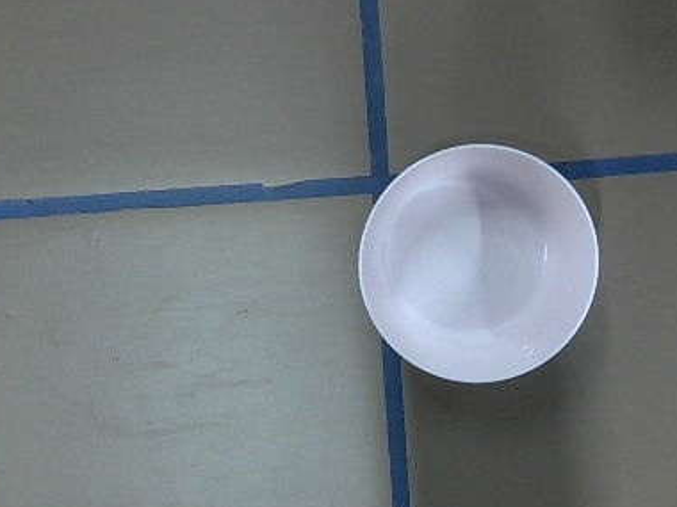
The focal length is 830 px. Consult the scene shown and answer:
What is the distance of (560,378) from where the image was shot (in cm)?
46.0

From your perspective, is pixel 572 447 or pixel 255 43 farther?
pixel 572 447

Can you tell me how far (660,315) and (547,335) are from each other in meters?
0.078

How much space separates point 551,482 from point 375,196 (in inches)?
7.62

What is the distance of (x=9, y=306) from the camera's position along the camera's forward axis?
46.5 centimetres

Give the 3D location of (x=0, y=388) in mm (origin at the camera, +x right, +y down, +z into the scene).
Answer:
(-186, 75, 475)

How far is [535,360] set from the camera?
412mm

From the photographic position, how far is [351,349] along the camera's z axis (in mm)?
461

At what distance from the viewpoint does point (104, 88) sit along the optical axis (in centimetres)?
43.9

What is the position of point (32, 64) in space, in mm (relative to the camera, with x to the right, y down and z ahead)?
(-157, -98, 438)

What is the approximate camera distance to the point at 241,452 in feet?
1.560

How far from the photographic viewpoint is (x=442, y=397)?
465mm

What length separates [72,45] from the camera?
43.5cm

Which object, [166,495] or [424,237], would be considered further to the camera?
[166,495]

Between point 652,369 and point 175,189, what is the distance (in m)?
0.279

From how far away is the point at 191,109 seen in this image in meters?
0.440

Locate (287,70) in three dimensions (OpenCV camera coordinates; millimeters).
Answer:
(-26, -95, 433)

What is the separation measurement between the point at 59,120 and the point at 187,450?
194 mm

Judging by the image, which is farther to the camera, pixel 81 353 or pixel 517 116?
pixel 81 353

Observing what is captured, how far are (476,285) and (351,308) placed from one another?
2.71 inches

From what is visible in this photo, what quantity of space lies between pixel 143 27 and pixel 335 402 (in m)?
0.225
